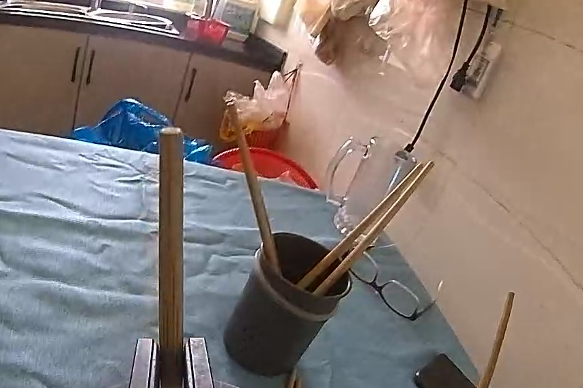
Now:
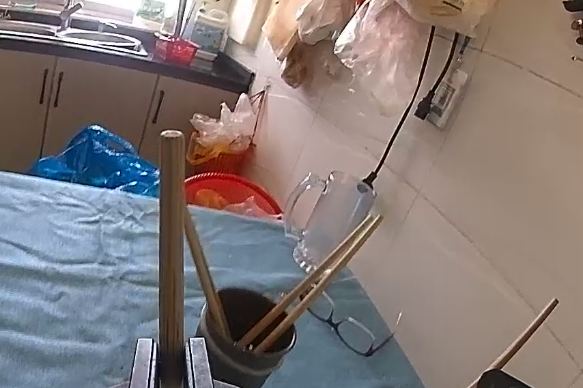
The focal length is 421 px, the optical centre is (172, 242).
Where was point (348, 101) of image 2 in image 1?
[383, 74]
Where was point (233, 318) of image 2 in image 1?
[285, 268]
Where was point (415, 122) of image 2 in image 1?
[450, 94]
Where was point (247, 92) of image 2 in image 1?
[280, 70]
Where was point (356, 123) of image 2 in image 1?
[391, 97]
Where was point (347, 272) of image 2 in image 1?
[386, 239]
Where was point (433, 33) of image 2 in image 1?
[466, 6]
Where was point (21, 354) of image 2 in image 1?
[63, 303]
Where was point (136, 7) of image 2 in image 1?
out of view
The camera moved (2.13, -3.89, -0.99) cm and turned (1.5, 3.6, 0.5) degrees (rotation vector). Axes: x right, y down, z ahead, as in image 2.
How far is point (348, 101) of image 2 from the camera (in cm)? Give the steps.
Same point in image 1: (383, 74)
Lens distortion: too large to triangulate
Estimated depth ≈ 91.5 cm
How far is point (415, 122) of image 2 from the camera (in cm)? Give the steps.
Same point in image 1: (450, 94)
Lens distortion: too large to triangulate
Estimated depth ≈ 70.0 cm
